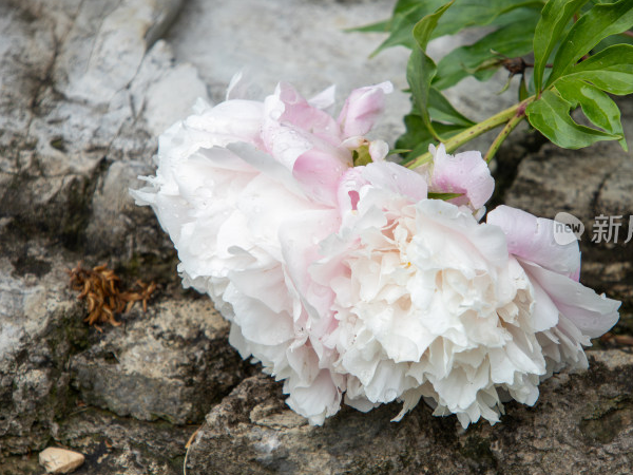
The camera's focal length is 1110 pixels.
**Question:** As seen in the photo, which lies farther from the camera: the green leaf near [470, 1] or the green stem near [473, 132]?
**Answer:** The green leaf

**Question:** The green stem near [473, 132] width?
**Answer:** 5 millimeters

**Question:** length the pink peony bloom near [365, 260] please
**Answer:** 183 millimeters

